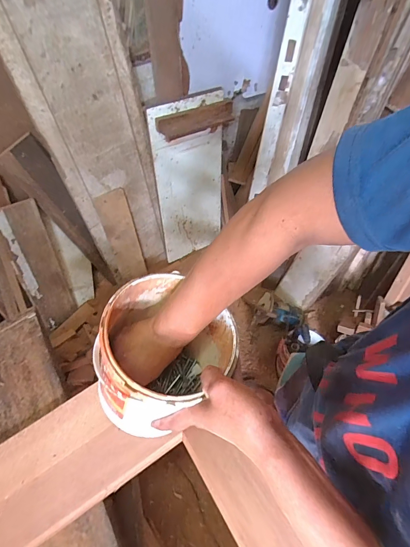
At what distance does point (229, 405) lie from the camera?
332mm

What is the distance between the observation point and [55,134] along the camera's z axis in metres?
1.098

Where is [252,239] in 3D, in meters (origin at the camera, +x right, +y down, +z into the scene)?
(0.050, -0.035, 0.328)

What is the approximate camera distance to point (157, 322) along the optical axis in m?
0.446

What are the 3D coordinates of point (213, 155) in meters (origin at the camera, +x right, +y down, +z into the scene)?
(0.040, -0.606, 1.587)

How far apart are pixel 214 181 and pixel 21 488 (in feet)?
4.890

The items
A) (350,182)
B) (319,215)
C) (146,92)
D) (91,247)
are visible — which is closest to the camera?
(350,182)

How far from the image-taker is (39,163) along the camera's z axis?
124.6cm

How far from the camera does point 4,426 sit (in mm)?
703

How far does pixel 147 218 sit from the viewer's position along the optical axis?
161.5cm

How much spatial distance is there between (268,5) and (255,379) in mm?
1695

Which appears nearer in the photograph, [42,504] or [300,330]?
[42,504]

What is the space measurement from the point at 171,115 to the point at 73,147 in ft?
1.428

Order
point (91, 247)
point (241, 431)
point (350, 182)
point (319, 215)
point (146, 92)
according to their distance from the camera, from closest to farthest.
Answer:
point (350, 182) < point (319, 215) < point (241, 431) < point (146, 92) < point (91, 247)

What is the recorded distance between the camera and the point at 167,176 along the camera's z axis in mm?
1529

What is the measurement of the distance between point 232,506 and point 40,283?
1235 millimetres

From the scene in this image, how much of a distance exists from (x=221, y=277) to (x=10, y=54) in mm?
1029

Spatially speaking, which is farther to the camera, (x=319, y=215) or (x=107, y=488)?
(x=107, y=488)

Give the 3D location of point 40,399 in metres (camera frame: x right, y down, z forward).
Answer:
(-0.387, 0.294, 0.732)

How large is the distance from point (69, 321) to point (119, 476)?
106.6 centimetres

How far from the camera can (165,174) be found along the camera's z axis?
151.6cm

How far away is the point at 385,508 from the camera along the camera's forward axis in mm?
313

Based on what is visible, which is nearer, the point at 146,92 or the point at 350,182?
the point at 350,182
